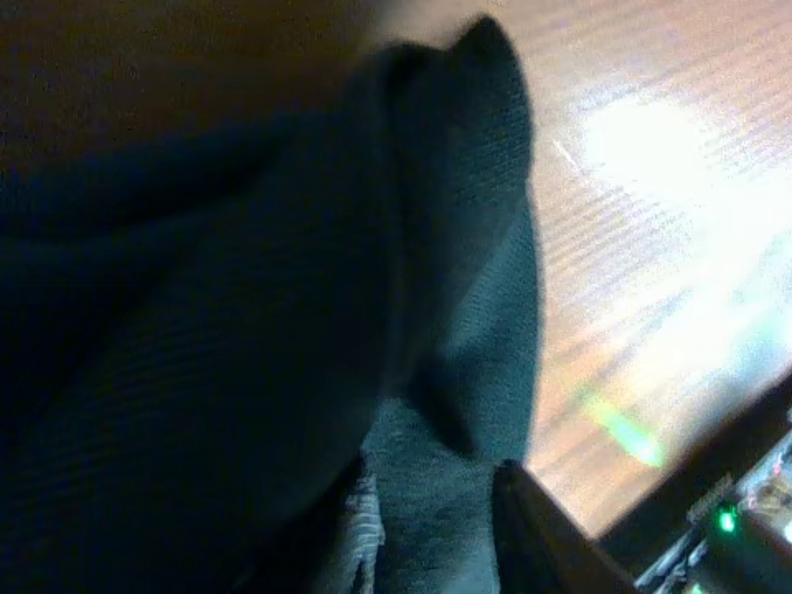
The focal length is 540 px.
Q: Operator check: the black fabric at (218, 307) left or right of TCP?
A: Left.
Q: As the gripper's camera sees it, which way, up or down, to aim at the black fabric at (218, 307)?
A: Up.
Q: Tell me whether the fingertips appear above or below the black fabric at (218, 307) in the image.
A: Below.
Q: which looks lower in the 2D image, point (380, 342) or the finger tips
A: The finger tips.
